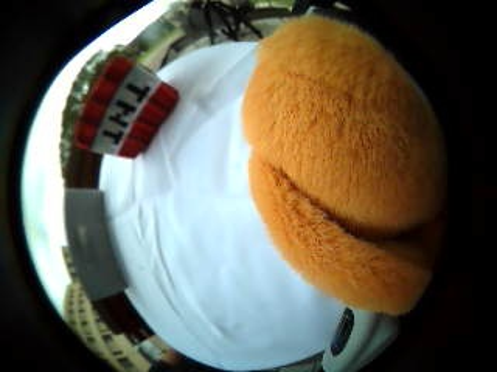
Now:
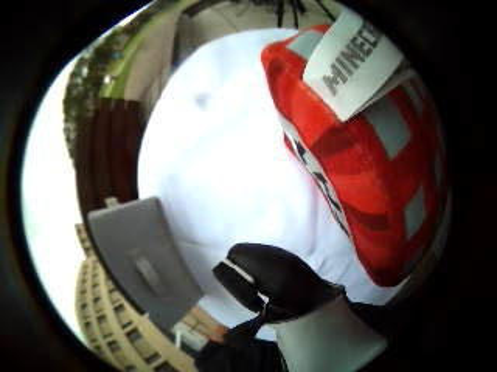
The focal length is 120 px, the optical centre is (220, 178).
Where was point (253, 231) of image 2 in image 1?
[121, 194]
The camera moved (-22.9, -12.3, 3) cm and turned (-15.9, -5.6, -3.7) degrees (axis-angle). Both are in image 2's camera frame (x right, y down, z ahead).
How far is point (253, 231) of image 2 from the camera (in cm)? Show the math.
Match in image 1: (121, 194)
Lens distortion: too large to triangulate
Estimated depth ≈ 18.1 cm
